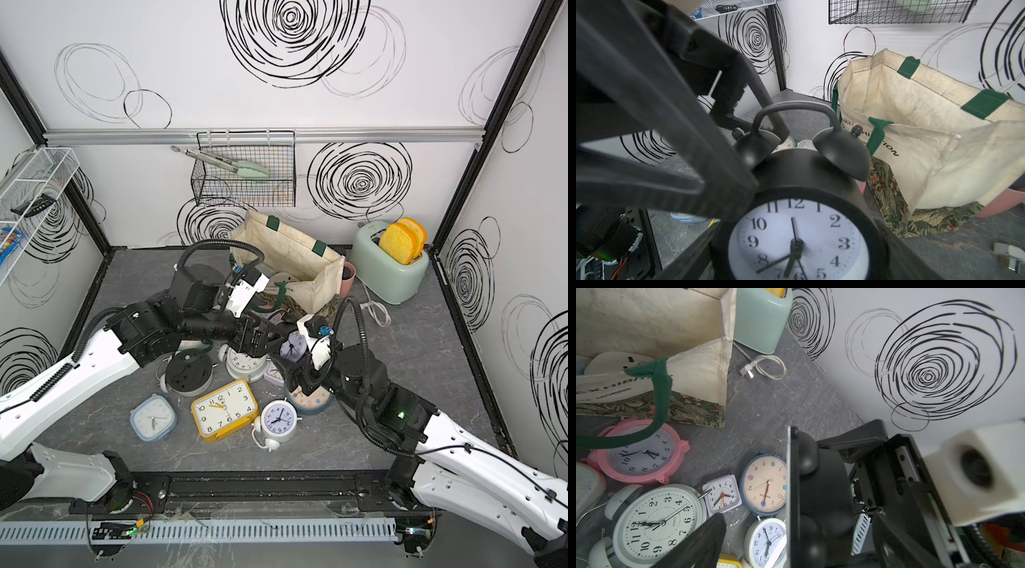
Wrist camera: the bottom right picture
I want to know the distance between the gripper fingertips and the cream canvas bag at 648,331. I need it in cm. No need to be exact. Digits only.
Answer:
36
